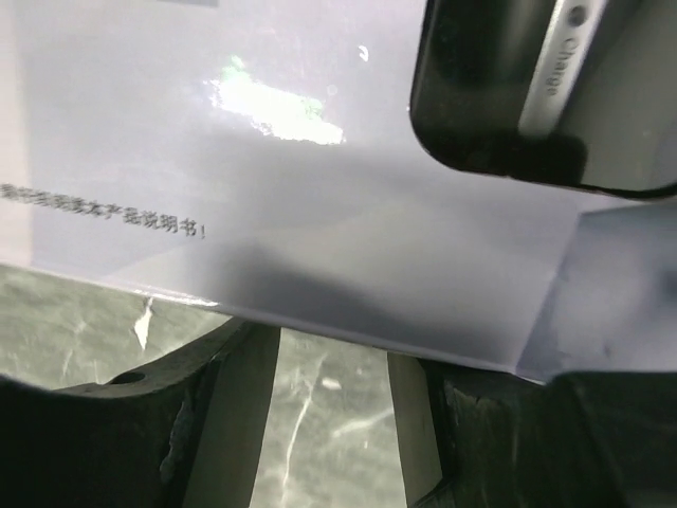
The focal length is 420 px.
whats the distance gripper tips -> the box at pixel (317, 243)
approx. 75 mm
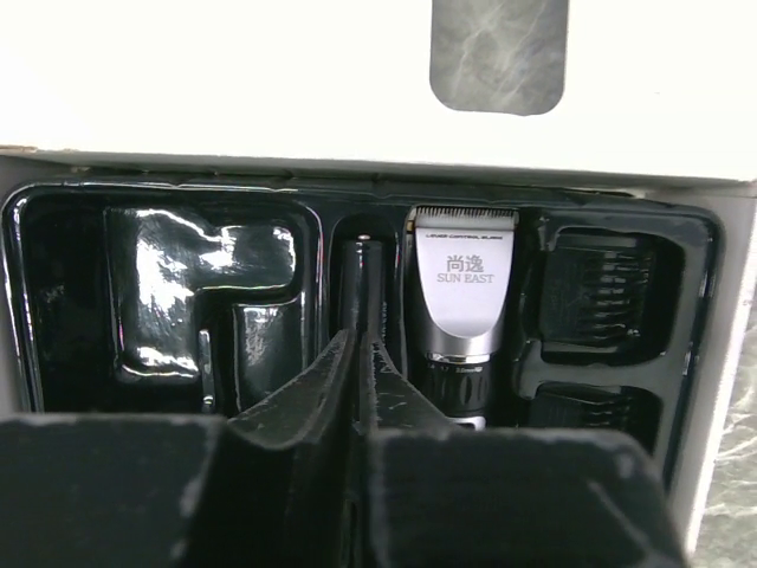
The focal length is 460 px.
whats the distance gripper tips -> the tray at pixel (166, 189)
approx. 84 mm
